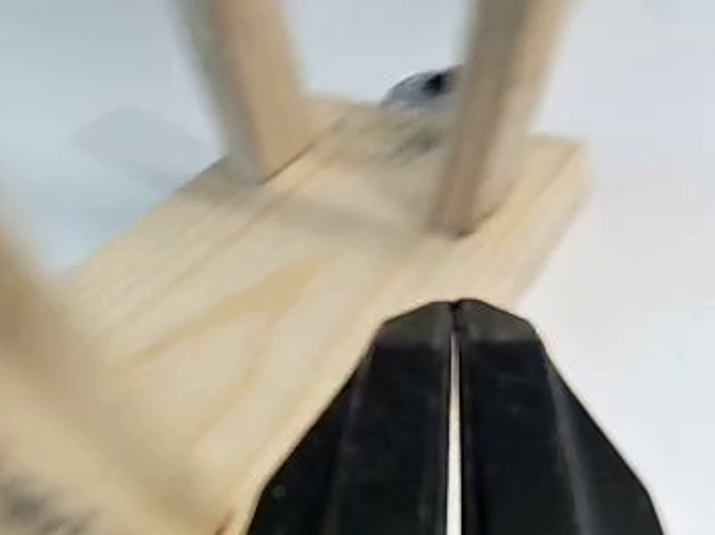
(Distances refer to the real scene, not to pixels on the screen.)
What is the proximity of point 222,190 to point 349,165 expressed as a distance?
5.0cm

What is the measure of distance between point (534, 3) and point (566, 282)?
93 mm

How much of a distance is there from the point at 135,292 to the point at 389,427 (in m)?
0.165

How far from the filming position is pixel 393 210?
22.0 cm

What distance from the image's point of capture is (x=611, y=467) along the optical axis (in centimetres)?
6.0

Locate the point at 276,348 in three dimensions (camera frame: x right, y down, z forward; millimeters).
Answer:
(-23, 24, 183)

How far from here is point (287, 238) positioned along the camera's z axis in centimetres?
22.0

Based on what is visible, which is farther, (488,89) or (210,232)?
(210,232)

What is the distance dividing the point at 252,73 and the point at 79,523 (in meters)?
0.171

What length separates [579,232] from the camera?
22.5 cm

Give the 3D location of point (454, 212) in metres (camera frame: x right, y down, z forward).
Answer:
(0.033, -0.019, 0.203)

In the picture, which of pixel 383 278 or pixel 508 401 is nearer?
pixel 508 401

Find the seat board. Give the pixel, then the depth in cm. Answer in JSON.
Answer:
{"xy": [329, 246], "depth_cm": 21.2}

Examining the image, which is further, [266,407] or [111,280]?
[111,280]

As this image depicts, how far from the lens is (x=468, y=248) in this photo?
19.8 cm

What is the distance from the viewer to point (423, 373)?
0.072 meters

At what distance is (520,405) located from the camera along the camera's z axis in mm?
66

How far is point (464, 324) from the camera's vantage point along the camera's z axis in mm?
83
